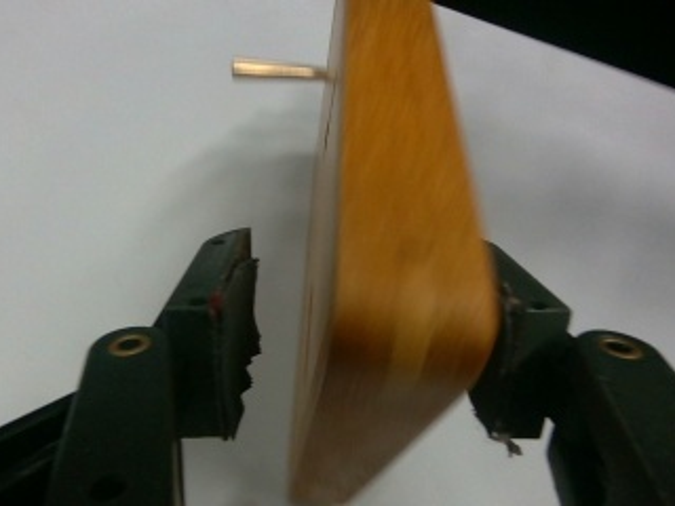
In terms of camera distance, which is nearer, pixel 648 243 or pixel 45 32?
pixel 648 243

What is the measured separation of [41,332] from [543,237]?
0.231 m

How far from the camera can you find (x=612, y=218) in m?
0.253

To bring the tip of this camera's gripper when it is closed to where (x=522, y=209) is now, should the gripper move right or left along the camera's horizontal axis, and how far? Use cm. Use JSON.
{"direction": "right", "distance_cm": 9.5}

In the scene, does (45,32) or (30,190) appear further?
(45,32)

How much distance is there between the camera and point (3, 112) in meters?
0.236

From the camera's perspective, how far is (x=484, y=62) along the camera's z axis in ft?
1.096

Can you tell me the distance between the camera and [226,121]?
0.844 feet

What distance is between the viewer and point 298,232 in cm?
21.6

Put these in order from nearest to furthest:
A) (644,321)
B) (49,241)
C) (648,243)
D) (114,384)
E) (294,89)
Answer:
(114,384)
(49,241)
(644,321)
(648,243)
(294,89)

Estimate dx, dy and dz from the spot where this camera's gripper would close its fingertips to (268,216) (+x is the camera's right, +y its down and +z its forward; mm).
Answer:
(-35, -20, 108)

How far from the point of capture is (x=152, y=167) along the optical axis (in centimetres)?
22.7

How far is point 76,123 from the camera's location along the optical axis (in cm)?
23.9

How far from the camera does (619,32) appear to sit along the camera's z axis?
1.255ft

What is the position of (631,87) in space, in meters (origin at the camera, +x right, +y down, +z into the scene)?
(0.209, -0.118, 0.340)

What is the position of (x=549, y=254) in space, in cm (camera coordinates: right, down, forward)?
(10.3, 0.1, 23.1)

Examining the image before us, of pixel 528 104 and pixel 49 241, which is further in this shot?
pixel 528 104

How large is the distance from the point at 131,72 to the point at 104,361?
0.845ft

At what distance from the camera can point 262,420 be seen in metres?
0.162

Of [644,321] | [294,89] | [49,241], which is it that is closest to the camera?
[49,241]

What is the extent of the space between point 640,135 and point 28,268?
352mm

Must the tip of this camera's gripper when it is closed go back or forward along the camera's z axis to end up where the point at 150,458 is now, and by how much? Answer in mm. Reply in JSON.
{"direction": "back", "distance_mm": 60}

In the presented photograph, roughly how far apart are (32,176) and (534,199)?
0.258 metres

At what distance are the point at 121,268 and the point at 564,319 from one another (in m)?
0.175

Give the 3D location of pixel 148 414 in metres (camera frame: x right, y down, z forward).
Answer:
(-0.025, 0.021, 0.059)

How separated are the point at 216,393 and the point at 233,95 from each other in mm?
230

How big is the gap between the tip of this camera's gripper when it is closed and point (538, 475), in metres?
0.116
